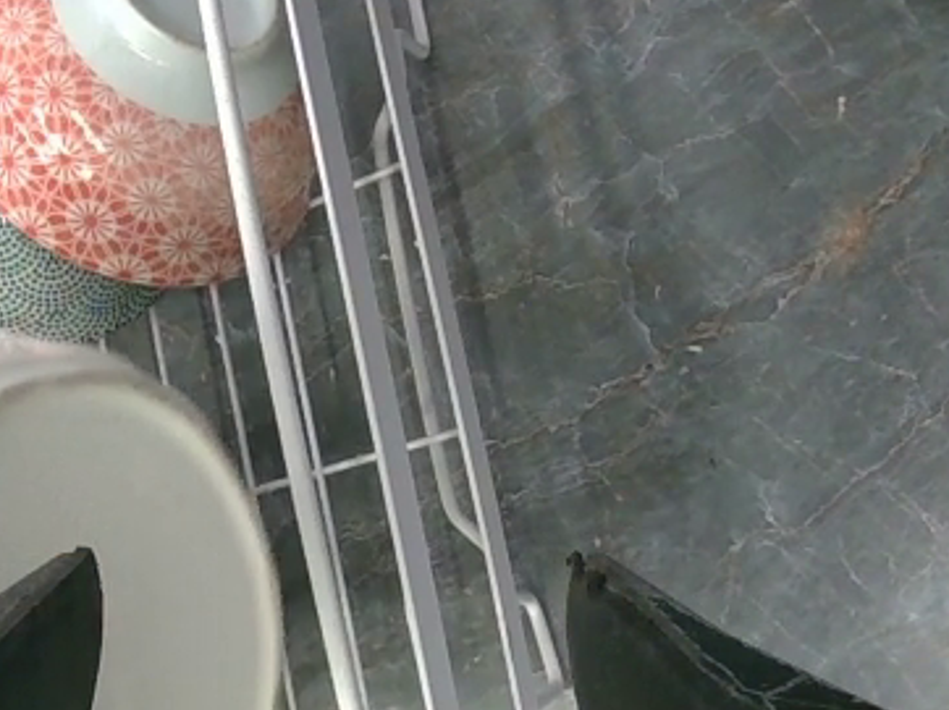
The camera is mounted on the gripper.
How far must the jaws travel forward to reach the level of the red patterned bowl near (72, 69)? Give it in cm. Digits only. 15.7
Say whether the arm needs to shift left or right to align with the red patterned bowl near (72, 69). left
